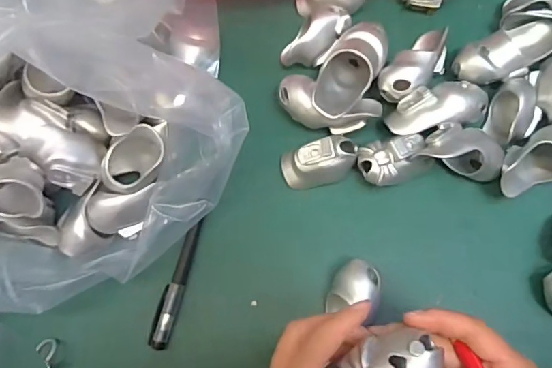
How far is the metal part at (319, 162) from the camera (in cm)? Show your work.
Edge pixels: (282, 175), (357, 149)
True size ≈ 6.0 cm
Size in pixels = √((357 - 282)² + (175 - 149)²) = 79 px
Focal length ≈ 480 px
Depth = focal length × true size / size in pixels = 480 × 6.0 / 79 = 36.5 cm
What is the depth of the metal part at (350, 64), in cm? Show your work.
Edge pixels: (378, 24), (322, 114)
True size ≈ 8.4 cm
Size in pixels = √((378 - 322)² + (114 - 24)²) = 106 px
Depth = focal length × true size / size in pixels = 480 × 8.4 / 106 = 38.0 cm
